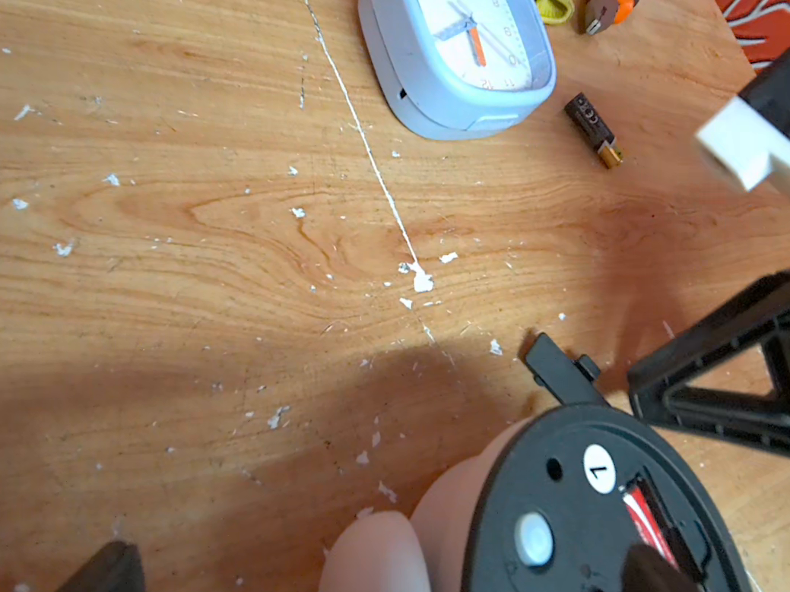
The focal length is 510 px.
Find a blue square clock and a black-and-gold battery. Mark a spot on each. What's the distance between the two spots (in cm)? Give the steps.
Blue square clock: at (454, 28), depth: about 23.7 cm
Black-and-gold battery: at (580, 111), depth: about 32.6 cm
Offset across the image: about 9.1 cm
Depth offset = 32.6 - 23.7 = 8.9 cm
Straight-line distance = sqrt(offset across the image^2 + depth offset^2) = sqrt(9.1^2 + 8.9^2) = 12.7 cm
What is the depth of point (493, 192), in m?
0.265
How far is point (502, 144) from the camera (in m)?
0.286
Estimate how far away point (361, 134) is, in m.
0.234
